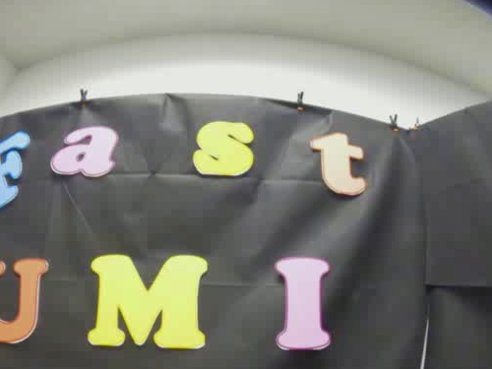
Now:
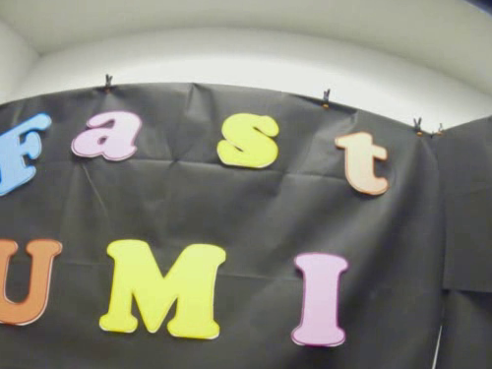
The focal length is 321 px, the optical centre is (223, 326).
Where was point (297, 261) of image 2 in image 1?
[278, 266]
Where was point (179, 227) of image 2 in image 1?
[160, 239]
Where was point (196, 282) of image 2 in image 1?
[179, 293]
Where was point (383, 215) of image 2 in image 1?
[362, 215]
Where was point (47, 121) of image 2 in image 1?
[26, 139]
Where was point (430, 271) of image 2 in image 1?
[413, 268]
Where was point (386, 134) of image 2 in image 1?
[362, 133]
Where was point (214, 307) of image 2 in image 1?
[198, 317]
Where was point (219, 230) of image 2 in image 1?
[200, 240]
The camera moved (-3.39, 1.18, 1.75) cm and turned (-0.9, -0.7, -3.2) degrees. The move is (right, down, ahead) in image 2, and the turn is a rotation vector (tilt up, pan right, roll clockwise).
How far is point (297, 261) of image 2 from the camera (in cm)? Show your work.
Match in image 1: (278, 266)
Lens distortion: too large to triangulate
Estimated depth ≈ 93.3 cm
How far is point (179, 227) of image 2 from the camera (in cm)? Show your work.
Match in image 1: (160, 239)
Lens distortion: too large to triangulate
Estimated depth ≈ 93.2 cm
